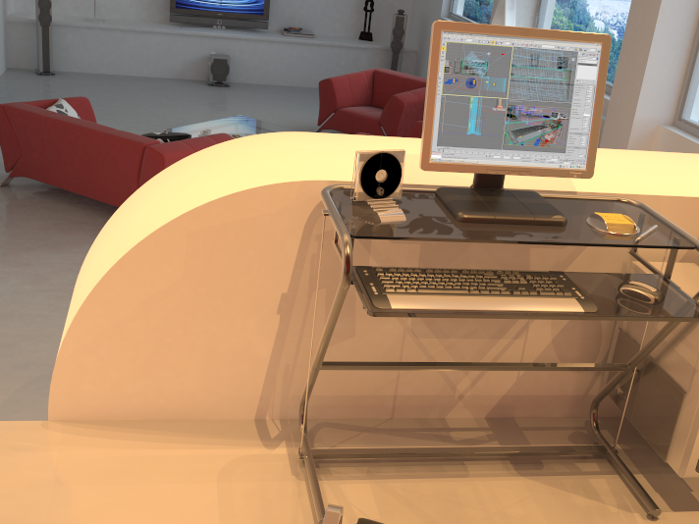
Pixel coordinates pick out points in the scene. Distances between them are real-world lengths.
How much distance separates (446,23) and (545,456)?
1.27 meters

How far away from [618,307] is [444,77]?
68cm

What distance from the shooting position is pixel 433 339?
2.54m

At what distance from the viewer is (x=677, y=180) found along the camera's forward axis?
267 centimetres

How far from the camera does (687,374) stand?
2.24 m

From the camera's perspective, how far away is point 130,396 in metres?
2.44

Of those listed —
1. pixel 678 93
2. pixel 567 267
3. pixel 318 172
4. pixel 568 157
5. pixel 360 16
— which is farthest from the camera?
pixel 360 16

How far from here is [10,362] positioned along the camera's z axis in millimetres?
4584

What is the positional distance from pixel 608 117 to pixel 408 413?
177 inches

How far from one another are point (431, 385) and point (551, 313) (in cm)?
74

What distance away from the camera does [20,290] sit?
5.37 m

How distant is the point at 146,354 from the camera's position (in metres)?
2.40

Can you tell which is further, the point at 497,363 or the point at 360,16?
the point at 360,16

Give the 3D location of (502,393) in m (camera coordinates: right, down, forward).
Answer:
(0.46, 0.40, 2.66)

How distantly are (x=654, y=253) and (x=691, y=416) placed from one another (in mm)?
544

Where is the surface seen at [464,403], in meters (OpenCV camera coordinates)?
(0.35, 0.43, 2.66)

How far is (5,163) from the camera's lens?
6943 millimetres

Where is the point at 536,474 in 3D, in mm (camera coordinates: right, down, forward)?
(521, 593, 2442)

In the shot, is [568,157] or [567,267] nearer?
[568,157]

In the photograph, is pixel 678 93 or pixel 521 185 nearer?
pixel 521 185

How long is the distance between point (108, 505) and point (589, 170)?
146cm

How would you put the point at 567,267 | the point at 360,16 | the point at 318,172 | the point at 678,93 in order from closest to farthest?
the point at 318,172 < the point at 567,267 < the point at 678,93 < the point at 360,16

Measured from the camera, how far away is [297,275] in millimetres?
2387
